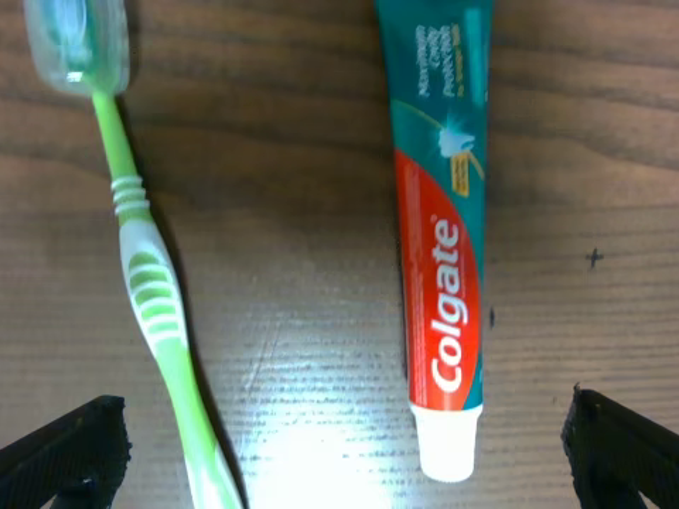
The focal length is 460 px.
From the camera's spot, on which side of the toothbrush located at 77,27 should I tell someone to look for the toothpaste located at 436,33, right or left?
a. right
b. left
a
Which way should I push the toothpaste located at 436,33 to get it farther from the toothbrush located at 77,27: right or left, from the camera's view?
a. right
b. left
a
